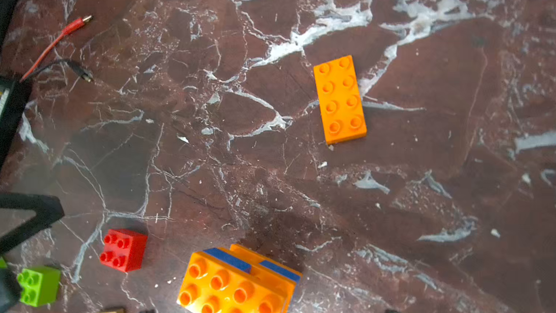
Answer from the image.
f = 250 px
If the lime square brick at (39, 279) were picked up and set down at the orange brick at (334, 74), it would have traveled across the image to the right.
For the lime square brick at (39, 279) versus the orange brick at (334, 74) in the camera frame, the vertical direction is down.
